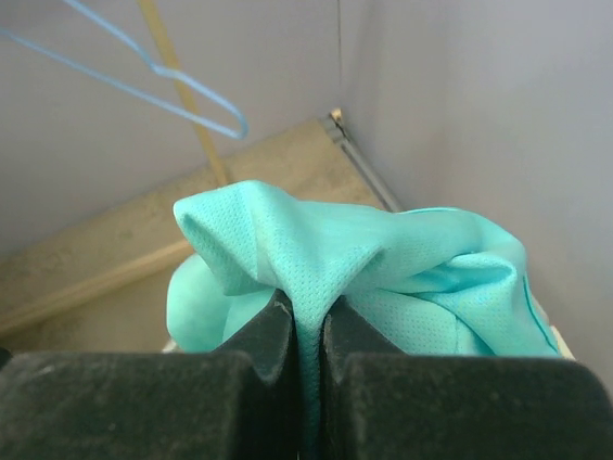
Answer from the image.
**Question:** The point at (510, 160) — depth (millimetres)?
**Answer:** Roughly 439 millimetres.

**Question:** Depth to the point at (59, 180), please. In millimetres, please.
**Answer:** Roughly 676 millimetres.

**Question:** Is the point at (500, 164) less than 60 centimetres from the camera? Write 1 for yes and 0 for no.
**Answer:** 1

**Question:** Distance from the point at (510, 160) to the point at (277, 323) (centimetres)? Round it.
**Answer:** Roughly 42 centimetres.

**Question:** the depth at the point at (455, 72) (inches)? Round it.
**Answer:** Roughly 18 inches.

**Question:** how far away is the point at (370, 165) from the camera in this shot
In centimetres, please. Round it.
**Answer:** Roughly 78 centimetres.

